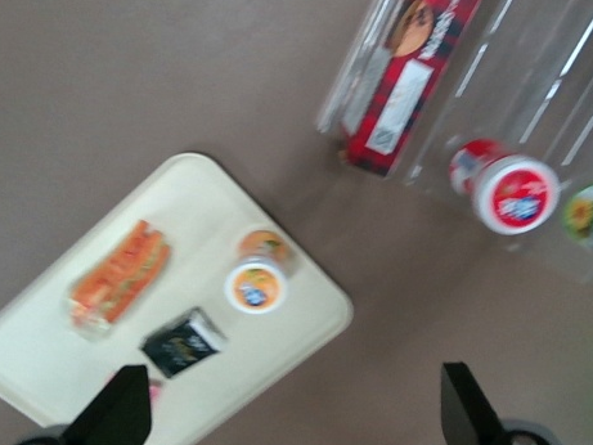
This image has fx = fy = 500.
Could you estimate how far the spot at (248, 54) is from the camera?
Approximately 46.8 centimetres.
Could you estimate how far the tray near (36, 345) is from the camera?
Approximately 58.7 centimetres.
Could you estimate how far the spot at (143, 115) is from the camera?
Approximately 49.0 centimetres.
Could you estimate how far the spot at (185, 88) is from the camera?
Approximately 48.0 centimetres.
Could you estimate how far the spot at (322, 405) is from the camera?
Approximately 62.2 centimetres.
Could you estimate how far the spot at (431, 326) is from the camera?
Approximately 58.0 centimetres.
